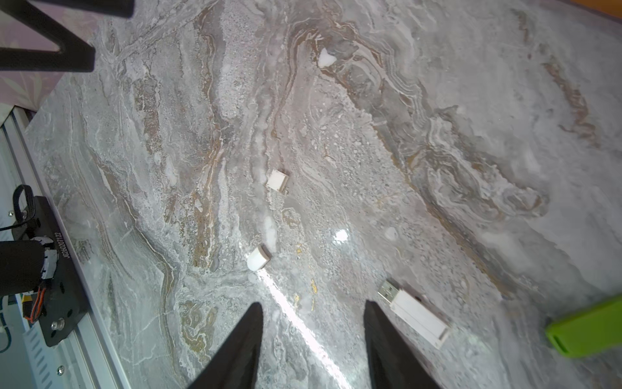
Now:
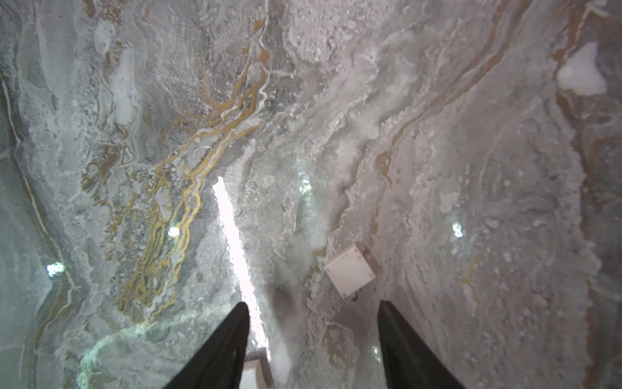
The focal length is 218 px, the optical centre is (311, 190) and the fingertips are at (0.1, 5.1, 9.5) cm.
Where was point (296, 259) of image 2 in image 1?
[258, 192]
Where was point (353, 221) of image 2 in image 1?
[272, 162]
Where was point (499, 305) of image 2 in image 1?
[344, 156]
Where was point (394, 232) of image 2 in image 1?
[290, 156]
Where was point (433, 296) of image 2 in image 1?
[317, 170]
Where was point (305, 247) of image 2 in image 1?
[259, 185]
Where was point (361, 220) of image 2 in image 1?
[276, 160]
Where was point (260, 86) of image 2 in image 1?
[219, 137]
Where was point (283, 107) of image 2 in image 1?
[230, 139]
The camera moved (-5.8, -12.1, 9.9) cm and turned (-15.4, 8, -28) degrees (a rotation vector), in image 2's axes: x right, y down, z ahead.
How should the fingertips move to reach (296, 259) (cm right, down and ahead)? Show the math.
Match in image 1: (258, 192)
Lens distortion: small
Corrected for the turn = (258, 192) rotated by (15.4, -8, 28) degrees = (243, 97)
Shift in y = 97 - 259 = -162 px
Pixels from centre = 97 - 190 = -93 px
Depth = (focal length * move down - pixels from centre * move ahead) / shift = (218 * (-12.1) - (-93) * 9.9) / (-162) = (-2637.8 - (-920.7)) / (-162) = -1717.1 / (-162) = 10.6 cm
Right of the camera: about -0.7 cm
Down from the camera: about 3.1 cm
Offset = (right, down, depth) - fingertips = (-0.7, 3.1, 10.6) - (0.1, 5.1, 9.5) = (-0.8, -2.0, 1.1) cm
Between the fingers? no
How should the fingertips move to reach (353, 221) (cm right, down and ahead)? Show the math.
Match in image 1: (272, 162)
Lens distortion: small
Corrected for the turn = (272, 162) rotated by (15.4, -8, 28) degrees = (271, 74)
Shift in y = 74 - 221 = -147 px
Pixels from centre = 74 - 190 = -116 px
Depth = (focal length * move down - pixels from centre * move ahead) / shift = (218 * (-12.1) - (-116) * 9.9) / (-147) = (-2637.8 - (-1148.4)) / (-147) = -1489.4 / (-147) = 10.1 cm
Right of the camera = (x - centre x) * depth / focal length = (353 - 311) * 10.1 / 218 = 1.9 cm
Down from the camera = (y - centre y) * depth / focal length = (221 - 190) * 10.1 / 218 = 1.4 cm
Offset = (right, down, depth) - fingertips = (1.9, 1.4, 10.1) - (0.1, 5.1, 9.5) = (1.8, -3.7, 0.6) cm
Between the fingers? no
